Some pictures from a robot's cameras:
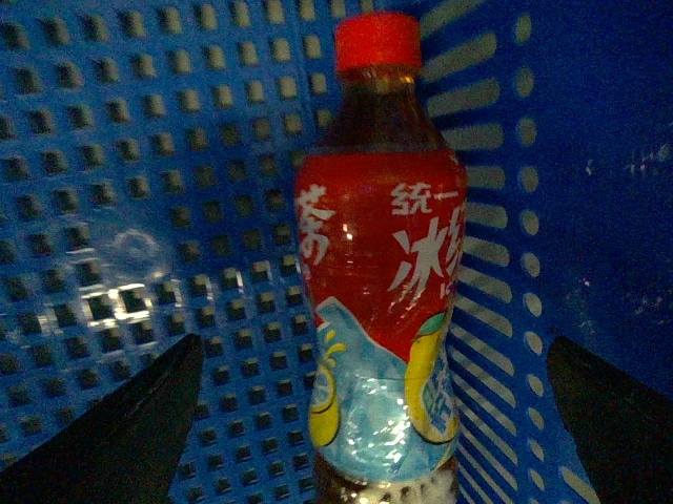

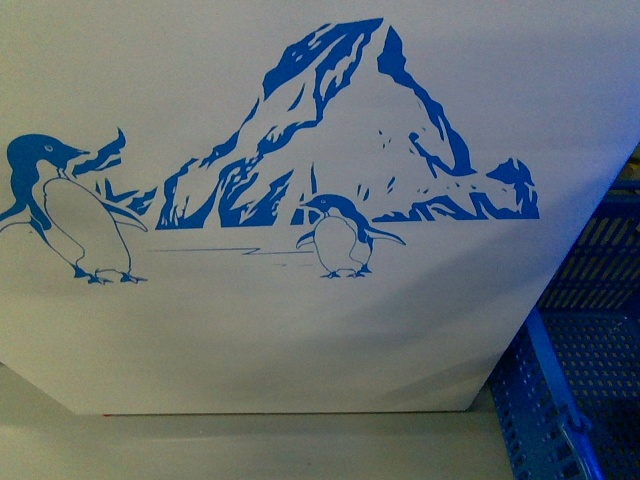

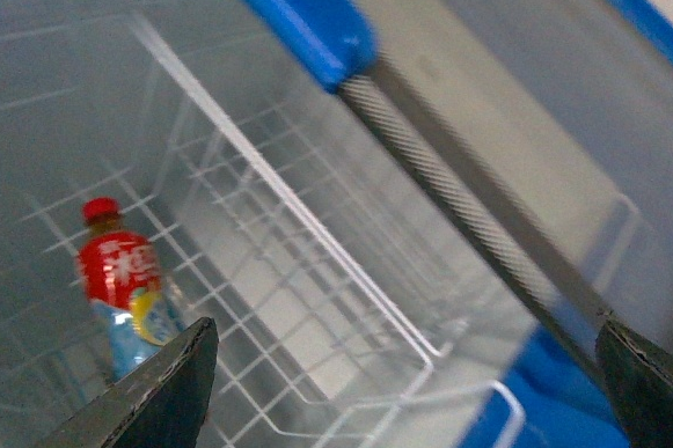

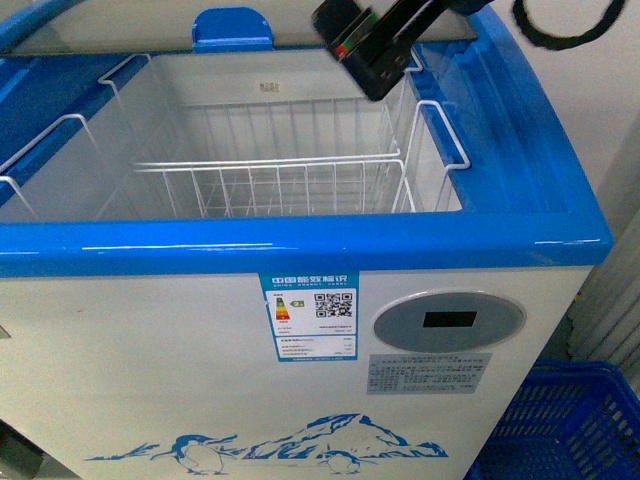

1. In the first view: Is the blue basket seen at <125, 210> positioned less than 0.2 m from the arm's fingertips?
yes
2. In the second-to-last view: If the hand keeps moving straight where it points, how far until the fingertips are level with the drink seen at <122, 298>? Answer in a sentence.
Looking down the gripper's axis, the fingertips are behind the drink seen at <122, 298> by 0.213 m.
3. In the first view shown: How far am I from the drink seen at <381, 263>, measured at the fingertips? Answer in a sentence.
Measured from the fingertips, the drink seen at <381, 263> is 0.042 m away.
